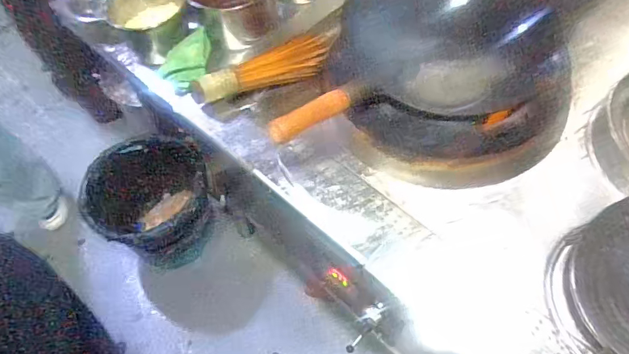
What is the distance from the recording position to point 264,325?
141.1cm

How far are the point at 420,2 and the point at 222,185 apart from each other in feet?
2.835

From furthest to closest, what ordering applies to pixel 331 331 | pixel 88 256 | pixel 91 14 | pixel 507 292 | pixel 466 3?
pixel 88 256 > pixel 331 331 > pixel 91 14 > pixel 466 3 > pixel 507 292

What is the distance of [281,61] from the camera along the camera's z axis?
89.4cm

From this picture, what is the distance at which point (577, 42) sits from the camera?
3.153ft

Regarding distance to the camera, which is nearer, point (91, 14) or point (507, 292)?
point (507, 292)

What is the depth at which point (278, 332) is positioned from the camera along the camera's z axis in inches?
54.73

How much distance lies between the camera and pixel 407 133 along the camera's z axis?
30.04 inches

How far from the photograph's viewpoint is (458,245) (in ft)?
2.464

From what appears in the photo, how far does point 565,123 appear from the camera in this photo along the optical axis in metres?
0.821

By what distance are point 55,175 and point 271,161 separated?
3.831 ft

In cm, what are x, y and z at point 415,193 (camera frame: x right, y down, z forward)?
(17.6, 2.8, 80.0)

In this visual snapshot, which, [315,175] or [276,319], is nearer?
[315,175]

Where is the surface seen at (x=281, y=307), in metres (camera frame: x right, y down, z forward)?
(-0.104, 0.407, 1.426)

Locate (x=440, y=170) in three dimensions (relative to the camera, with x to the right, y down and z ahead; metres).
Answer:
(0.211, -0.011, 0.762)

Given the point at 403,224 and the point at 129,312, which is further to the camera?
the point at 129,312

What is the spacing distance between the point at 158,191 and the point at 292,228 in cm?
44.0

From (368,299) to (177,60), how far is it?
580mm

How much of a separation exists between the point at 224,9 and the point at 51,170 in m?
1.034

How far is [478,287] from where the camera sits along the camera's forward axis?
0.756 metres

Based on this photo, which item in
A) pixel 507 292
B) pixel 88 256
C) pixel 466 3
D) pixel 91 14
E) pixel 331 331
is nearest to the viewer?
pixel 507 292

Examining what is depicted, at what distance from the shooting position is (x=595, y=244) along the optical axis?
704 millimetres

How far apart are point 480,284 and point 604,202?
9.99 inches
